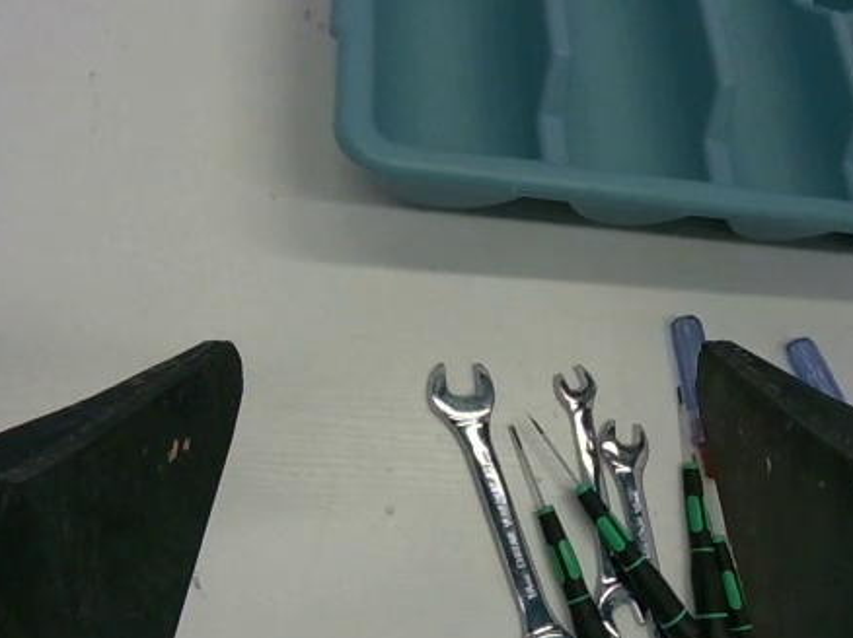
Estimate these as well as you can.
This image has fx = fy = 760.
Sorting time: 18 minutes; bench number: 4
Tell me the sideways offset of the tray seen at <647, 193> relative to the end effector. Use a full sentence.
Centering the tool tip on the tray seen at <647, 193> calls for a sideways translation of 89 millimetres right.

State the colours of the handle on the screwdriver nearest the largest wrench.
The handle is black and green.

Is the tray seen at <647, 193> beyond where the jaws end up after a 290 millimetres advance along their pointing direction? Reply YES or NO.
NO

How long is a straight line from the fingertips to the wrenches seen at <501, 526>? Use a full sentence.
The separation between the fingertips and the wrenches seen at <501, 526> measures 279 millimetres.

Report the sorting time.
18 minutes

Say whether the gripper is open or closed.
The gripper is open.

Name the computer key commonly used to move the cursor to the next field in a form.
The Tab key

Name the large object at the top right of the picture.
It is a plastic tray divided into compartments.

